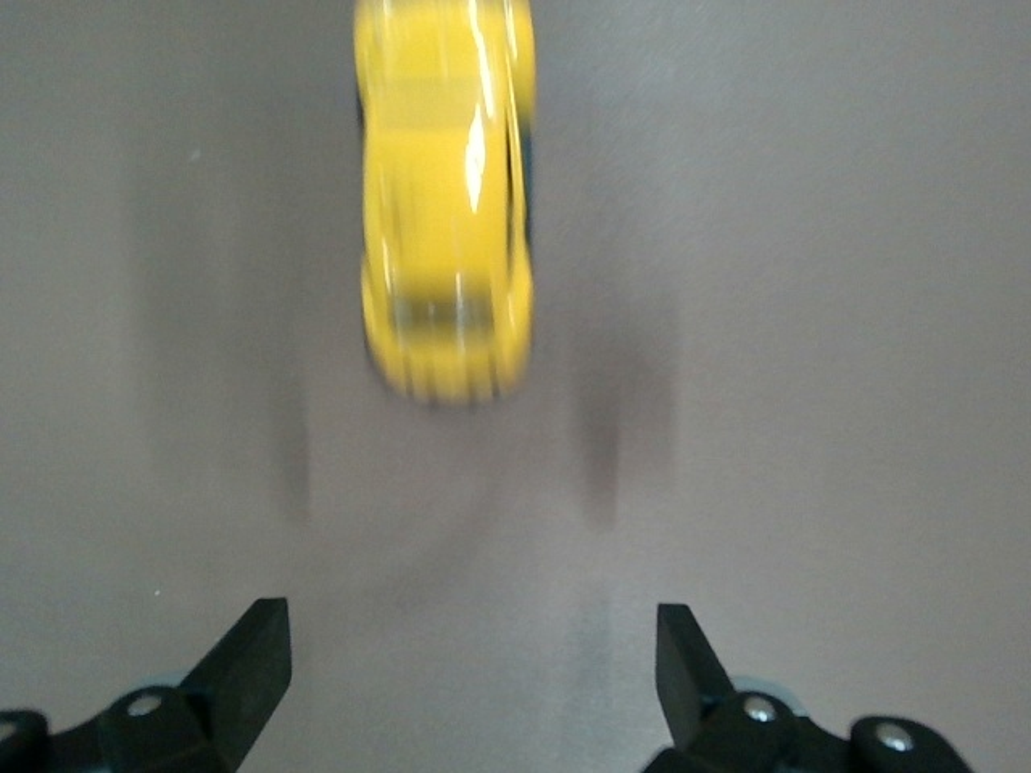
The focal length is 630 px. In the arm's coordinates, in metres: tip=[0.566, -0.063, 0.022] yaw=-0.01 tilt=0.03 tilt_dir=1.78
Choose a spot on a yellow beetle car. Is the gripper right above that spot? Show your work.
Yellow beetle car: at (445, 73)
Spot straight below the gripper: (484, 574)
Offset right in the picture ≈ -0.003 m
Offset up in the picture ≈ 0.132 m
Picture right, in the arm's axes = (cos(yaw), sin(yaw)) = (cos(-0.01), sin(-0.01)) = (1.000, -0.010)
Picture up, in the arm's axes = (-sin(yaw), cos(yaw)) = (0.010, 1.000)
Move = offset right × picture right + offset up × picture up = -0.003 × (1.000, -0.010) + 0.132 × (0.010, 1.000) = (-0.002, 0.132) m
Target = tip + move = (0.566, -0.063) + (-0.002, 0.132) = (0.564, 0.069) m
Length of the move = √((-0.002)² + 0.132²) = 0.132 m
Lined up (within 0.02 m)? 0.132 ≥ 0.02, so no
